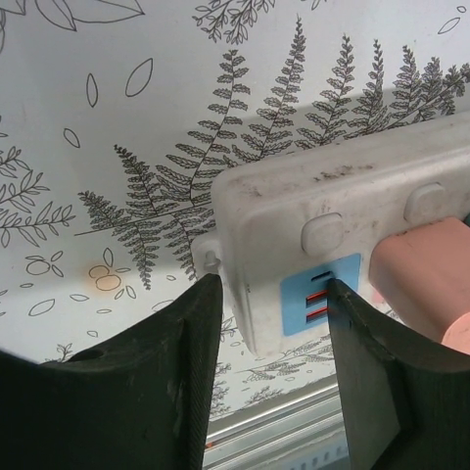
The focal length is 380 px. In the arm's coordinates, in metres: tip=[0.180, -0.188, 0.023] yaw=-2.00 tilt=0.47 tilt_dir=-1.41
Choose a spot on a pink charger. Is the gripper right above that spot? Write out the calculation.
Pink charger: pixel (462, 293)
Where the gripper would land: (273, 284)
Offset right in the image ≈ 0.045 m
Offset up in the image ≈ 0.016 m (measured parallel to the ground, though from here the point appears below the landing spot)
Image right, in the arm's axes = (cos(yaw), sin(yaw)) = (cos(-2.00), sin(-2.00)) = (-0.416, -0.909)
Image up, in the arm's axes = (-sin(yaw), cos(yaw)) = (0.909, -0.416)
Move = offset right × image right + offset up × image up = 0.045 × (-0.416, -0.909) + 0.016 × (0.909, -0.416) = (-0.004, -0.048) m
New position = tip + move = (0.180, -0.188) + (-0.004, -0.048) = (0.176, -0.236) m
Distance to move = √((-0.004)² + (-0.048)²) = 0.048 m
Lined up (within 0.02 m)? 0.048 ≥ 0.02, so no
